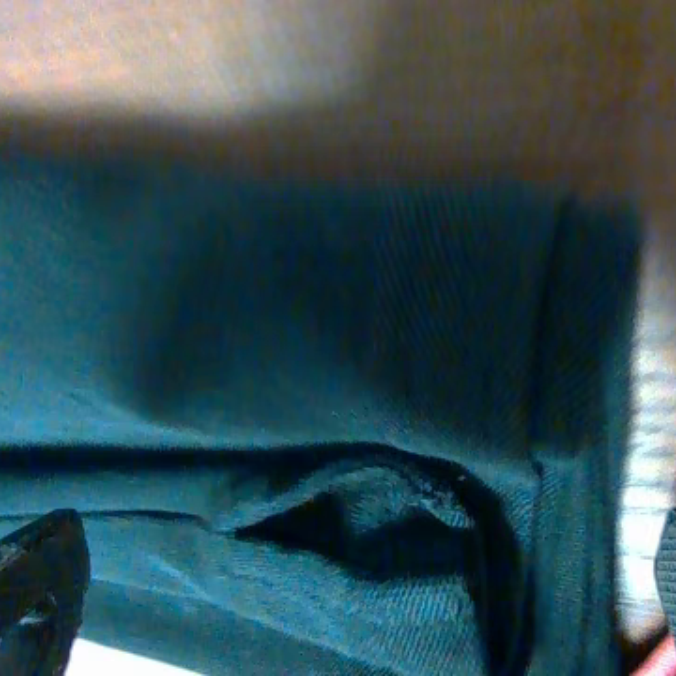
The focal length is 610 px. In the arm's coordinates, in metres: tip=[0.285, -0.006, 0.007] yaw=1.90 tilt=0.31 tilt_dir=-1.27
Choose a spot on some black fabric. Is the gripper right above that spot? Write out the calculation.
Black fabric: pixel (291, 372)
Where the gripper would land: (393, 500)
Offset right in the picture ≈ -0.019 m
Offset up in the picture ≈ 0.021 m
Picture right, in the arm's axes = (cos(yaw), sin(yaw)) = (cos(1.90), sin(1.90)) = (-0.323, 0.946)
Picture up, in the arm's axes = (-sin(yaw), cos(yaw)) = (-0.946, -0.323)
Move = offset right * picture right + offset up * picture up = -0.019 * (-0.323, 0.946) + 0.021 * (-0.946, -0.323) = (-0.014, -0.025) m
Target = tip + move = (0.285, -0.006) + (-0.014, -0.025) = (0.271, -0.031) m
Distance to move = sqrt((-0.014)^2 + (-0.025)^2) = 0.029 m
Lined up (within 0.02 m)? 0.029 >= 0.02, so no
